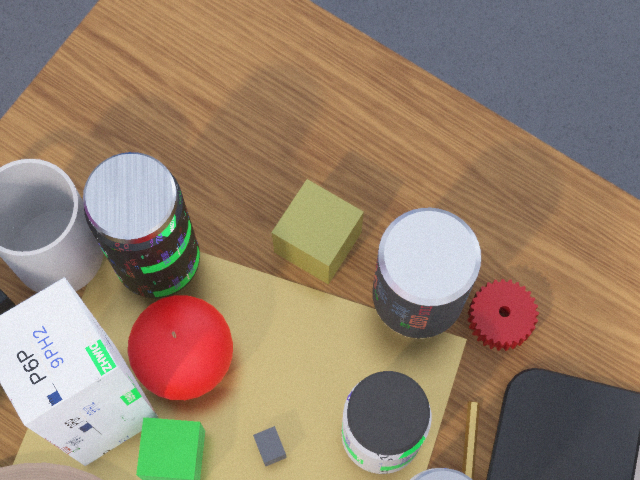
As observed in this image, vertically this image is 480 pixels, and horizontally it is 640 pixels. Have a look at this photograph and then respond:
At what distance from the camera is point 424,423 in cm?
82.3

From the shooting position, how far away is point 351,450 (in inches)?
34.45

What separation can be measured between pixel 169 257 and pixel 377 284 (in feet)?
0.513

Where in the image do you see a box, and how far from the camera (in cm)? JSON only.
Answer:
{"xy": [68, 375], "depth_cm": 73.8}

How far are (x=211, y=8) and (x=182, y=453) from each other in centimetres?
39.4

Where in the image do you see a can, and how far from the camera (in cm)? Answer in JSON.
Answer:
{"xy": [425, 272], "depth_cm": 85.1}

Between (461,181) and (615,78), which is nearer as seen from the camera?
(461,181)

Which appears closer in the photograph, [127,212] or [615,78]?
[127,212]

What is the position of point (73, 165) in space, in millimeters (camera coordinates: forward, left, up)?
(997, 206, 62)

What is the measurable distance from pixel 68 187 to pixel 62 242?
2.21 inches

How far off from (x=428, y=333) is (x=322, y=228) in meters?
0.116

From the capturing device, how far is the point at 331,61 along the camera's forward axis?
1026 millimetres

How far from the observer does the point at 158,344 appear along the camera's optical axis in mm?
874

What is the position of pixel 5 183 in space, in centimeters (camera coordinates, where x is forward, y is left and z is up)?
(89.5, 23.6, 4.2)

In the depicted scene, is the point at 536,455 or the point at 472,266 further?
the point at 536,455

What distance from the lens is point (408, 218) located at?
864mm

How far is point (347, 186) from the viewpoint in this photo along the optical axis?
0.991 m

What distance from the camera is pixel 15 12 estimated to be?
1.872 metres

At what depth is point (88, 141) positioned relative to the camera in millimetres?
1003
